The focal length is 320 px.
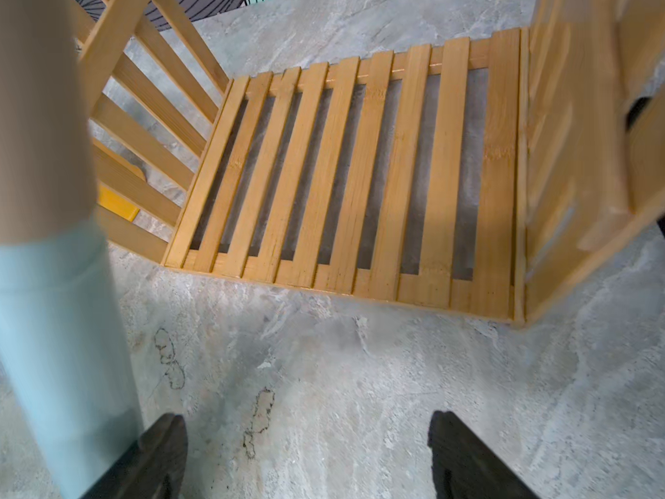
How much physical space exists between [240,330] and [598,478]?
22.6cm

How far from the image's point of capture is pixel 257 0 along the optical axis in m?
0.435

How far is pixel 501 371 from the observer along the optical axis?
0.202m

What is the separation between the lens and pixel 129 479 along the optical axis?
68 mm

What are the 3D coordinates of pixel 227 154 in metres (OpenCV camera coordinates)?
(-0.106, -0.089, 0.314)

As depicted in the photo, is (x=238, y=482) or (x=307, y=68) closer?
(x=238, y=482)

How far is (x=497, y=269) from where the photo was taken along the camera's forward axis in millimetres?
203

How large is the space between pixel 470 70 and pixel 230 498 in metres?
0.346

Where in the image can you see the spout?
[46, 334]

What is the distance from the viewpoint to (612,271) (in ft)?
0.667

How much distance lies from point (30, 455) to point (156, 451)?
327 millimetres

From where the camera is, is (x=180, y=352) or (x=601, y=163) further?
(x=180, y=352)

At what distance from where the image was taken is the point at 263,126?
0.310 metres

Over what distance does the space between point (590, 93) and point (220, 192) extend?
10.08 inches

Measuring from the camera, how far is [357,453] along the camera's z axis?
20.7 cm

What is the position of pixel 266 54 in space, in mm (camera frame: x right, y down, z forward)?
(-77, -209, 361)

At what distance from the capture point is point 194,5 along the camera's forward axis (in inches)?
17.82

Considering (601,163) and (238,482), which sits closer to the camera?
(601,163)
